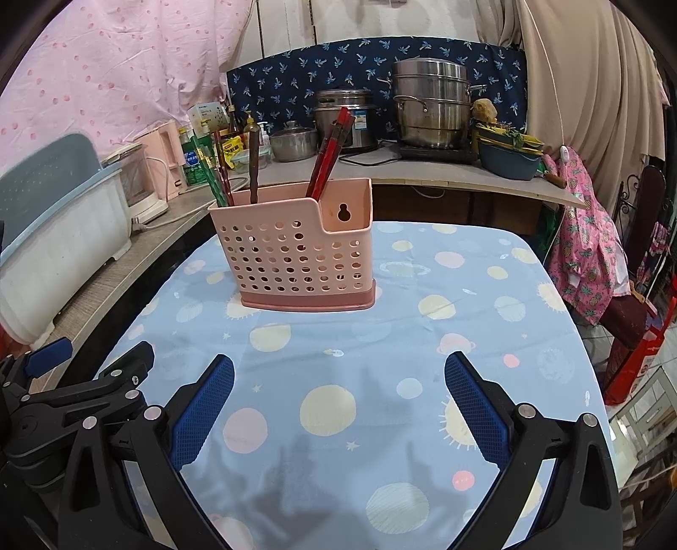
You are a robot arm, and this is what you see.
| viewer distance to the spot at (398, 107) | 72.8 cm |
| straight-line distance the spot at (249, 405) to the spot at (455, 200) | 76.5 cm |
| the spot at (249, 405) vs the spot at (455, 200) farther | the spot at (455, 200) |
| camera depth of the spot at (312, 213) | 25.1 cm |
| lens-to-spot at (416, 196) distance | 72.6 cm |
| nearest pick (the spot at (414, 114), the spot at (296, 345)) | the spot at (296, 345) |
